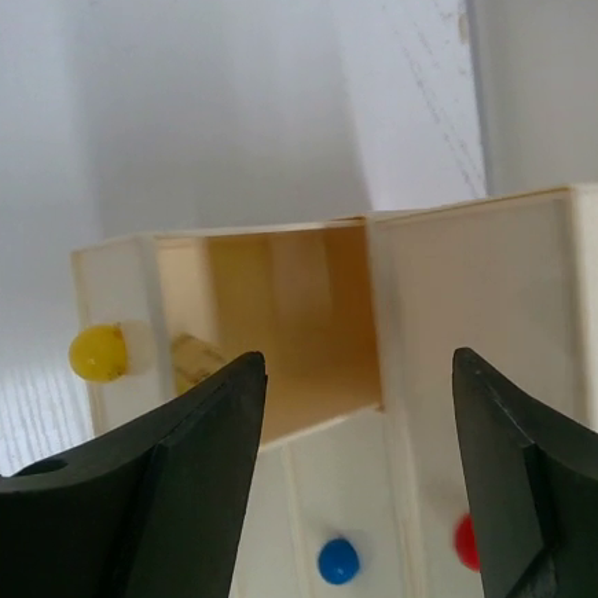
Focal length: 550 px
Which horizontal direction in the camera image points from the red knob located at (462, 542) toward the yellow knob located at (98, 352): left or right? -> Left.
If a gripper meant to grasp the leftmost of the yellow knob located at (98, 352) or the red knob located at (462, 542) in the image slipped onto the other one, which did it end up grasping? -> The red knob.
